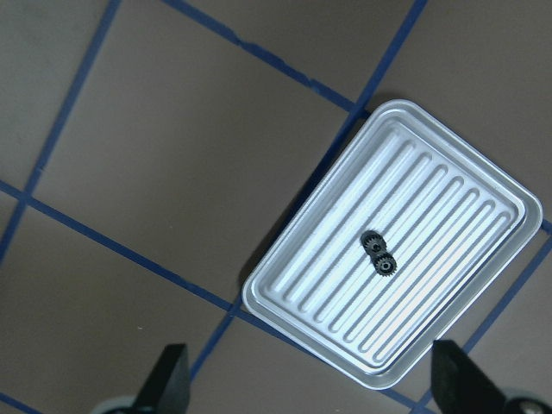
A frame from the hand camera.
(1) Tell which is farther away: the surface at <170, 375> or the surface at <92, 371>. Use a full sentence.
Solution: Of the surface at <170, 375> and the surface at <92, 371>, the one sitting further away is the surface at <92, 371>.
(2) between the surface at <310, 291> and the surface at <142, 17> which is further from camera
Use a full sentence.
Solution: Of the surface at <310, 291> and the surface at <142, 17>, the more distant from the viewpoint is the surface at <310, 291>.
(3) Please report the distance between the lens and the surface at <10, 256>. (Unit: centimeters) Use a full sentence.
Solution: From the look of it, the surface at <10, 256> is 42.0 centimeters from the camera.
